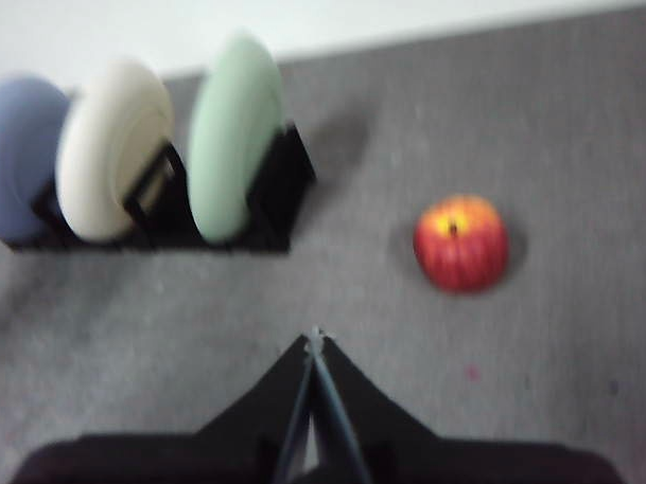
Which direction, left or right, aligns the end effector with the plate at 121,121? Reply in plain English.
Should be left.
Left or right: which way must the jaws travel to line up with the apple at 460,243? Reply in plain English.
Easy: right.
Looking at this wrist-camera photo, should the end effector go up or down to be pointed right at the plate at 121,121? Reply in plain English.
Shift up, then it points at the plate at 121,121.
